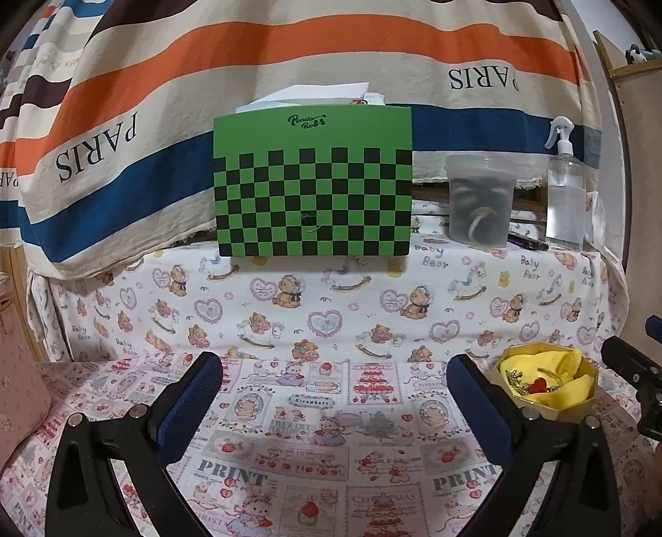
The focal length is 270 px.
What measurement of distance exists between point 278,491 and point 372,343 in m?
0.185

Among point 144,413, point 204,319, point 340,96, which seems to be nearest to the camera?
point 144,413

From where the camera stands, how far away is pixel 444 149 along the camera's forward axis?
1.052 ft

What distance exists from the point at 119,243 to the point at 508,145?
1.735ft

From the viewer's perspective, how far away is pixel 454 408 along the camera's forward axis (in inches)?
8.43

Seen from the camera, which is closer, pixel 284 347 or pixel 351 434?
pixel 351 434

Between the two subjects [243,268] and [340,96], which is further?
[243,268]

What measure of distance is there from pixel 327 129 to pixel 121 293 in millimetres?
329

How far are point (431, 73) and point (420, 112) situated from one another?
6.8 centimetres

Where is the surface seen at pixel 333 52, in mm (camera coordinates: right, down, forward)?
(3, -282, 260)

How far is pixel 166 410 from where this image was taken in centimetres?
6.3

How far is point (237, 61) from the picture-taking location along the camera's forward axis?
9.17 inches

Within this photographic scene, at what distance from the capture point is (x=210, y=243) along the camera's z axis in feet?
0.958

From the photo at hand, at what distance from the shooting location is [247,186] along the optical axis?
8.45 inches

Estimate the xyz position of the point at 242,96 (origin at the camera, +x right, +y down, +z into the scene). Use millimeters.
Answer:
(-110, -215, 266)

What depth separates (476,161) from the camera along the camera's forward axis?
0.244 metres

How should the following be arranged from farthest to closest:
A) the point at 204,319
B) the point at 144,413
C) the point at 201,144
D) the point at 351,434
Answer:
the point at 204,319, the point at 201,144, the point at 351,434, the point at 144,413

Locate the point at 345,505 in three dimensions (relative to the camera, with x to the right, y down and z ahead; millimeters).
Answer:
(10, 161, 126)

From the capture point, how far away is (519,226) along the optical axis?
1.138 ft

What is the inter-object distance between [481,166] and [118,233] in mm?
421

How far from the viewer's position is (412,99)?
28.7cm

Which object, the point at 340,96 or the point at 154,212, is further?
the point at 154,212

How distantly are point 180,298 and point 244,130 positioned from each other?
20.0 centimetres
